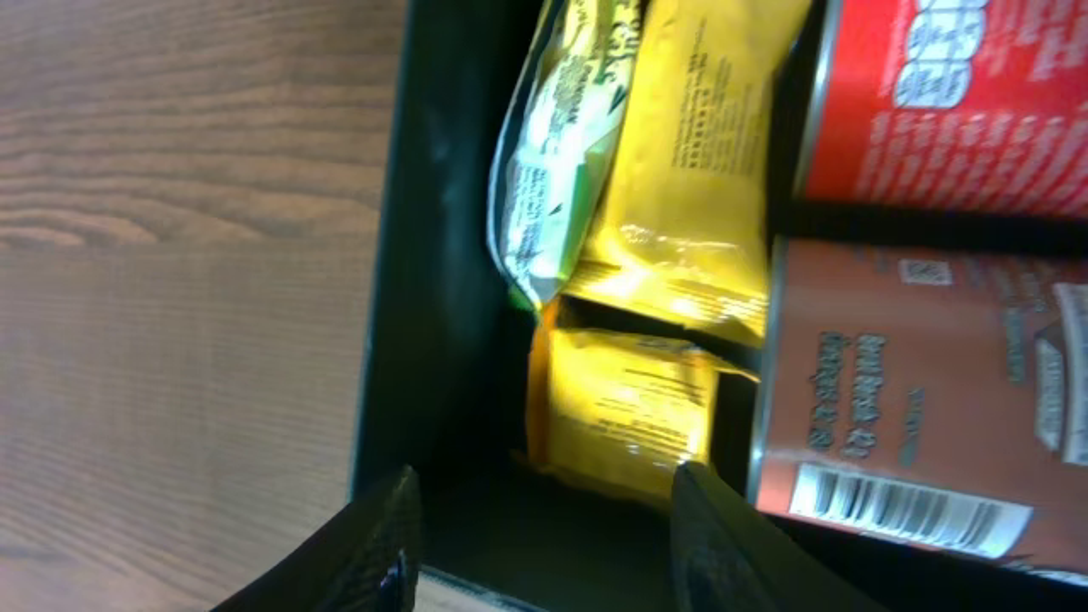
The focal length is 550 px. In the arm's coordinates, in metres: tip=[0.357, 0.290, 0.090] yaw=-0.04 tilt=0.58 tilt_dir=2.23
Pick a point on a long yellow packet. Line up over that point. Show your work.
Long yellow packet: at (674, 255)
Where the gripper would land: (629, 429)
Error right in the image ≈ 0.011 m
Error up in the image ≈ 0.048 m
Image right, in the arm's axes = (cos(yaw), sin(yaw)) = (cos(-0.04), sin(-0.04)) = (0.999, -0.040)
Image up, in the arm's axes = (-sin(yaw), cos(yaw)) = (0.040, 0.999)
Move = error right * image right + error up * image up = 0.011 * (0.999, -0.040) + 0.048 * (0.040, 0.999) = (0.013, 0.048) m
New position = tip + move = (0.357, 0.290) + (0.013, 0.048) = (0.370, 0.338) m
Distance to move = sqrt(0.013^2 + 0.048^2) = 0.050 m
Lined up to begin with (within 0.02 m)? 0.050 >= 0.02, so no
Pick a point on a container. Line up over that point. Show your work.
Container: at (920, 447)
Where the gripper would land: (629, 429)
Error right in the image ≈ 0.063 m
Error up in the image ≈ 0.010 m, after correcting for the viewing angle (in raw pixels, the point is below the landing spot)
Image right, in the arm's axes = (cos(yaw), sin(yaw)) = (cos(-0.04), sin(-0.04)) = (0.999, -0.040)
Image up, in the arm's axes = (-sin(yaw), cos(yaw)) = (0.040, 0.999)
Move = error right * image right + error up * image up = 0.063 * (0.999, -0.040) + 0.010 * (0.040, 0.999) = (0.063, 0.007) m
New position = tip + move = (0.357, 0.290) + (0.063, 0.007) = (0.420, 0.297) m
Distance to move = sqrt(0.063^2 + 0.007^2) = 0.063 m
Lined up to begin with (within 0.02 m)? 0.063 >= 0.02, so no
